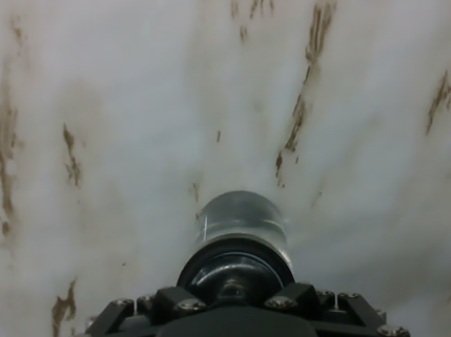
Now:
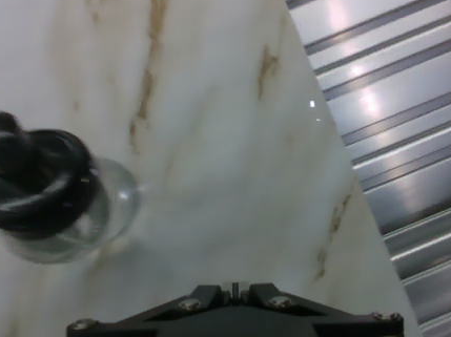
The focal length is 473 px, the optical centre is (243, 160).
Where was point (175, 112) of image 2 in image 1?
[327, 145]
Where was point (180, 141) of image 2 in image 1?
[329, 174]
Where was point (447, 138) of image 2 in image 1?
out of view
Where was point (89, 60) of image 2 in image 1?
[234, 85]
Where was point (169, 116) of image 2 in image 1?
[321, 148]
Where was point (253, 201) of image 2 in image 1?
[399, 233]
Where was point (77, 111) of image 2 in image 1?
[218, 142]
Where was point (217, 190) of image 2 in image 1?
[362, 223]
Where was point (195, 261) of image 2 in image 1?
[331, 284]
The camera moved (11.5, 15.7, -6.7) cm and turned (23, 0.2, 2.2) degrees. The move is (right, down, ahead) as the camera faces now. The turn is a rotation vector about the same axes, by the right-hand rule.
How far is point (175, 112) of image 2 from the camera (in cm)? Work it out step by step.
In image 1: (327, 145)
Lens distortion: small
With the camera's turn undone = (327, 145) rotated by (-23, -0.2, -2.2) degrees = (334, 340)
Disparity in y = 340 - 112 = 228 px
Pixels from centre = 340 - 160 = 180 px
Depth = (focal length * move down - pixels from centre * move ahead) / disparity = (473 * 15.7 - 180 * (-6.7)) / 228 = (7426.1 - (-1206)) / 228 = 8632.1 / 228 = 37.9 cm
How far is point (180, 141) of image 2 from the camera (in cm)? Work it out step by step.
In image 1: (329, 174)
Lens distortion: small
With the camera's turn undone = (329, 174) rotated by (-23, -0.2, -2.2) degrees = (340, 374)
Disparity in y = 374 - 141 = 233 px
Pixels from centre = 374 - 160 = 214 px
Depth = (focal length * move down - pixels from centre * move ahead) / disparity = (473 * 15.7 - 214 * (-6.7)) / 233 = (7426.1 - (-1433.8)) / 233 = 8859.9 / 233 = 38.0 cm
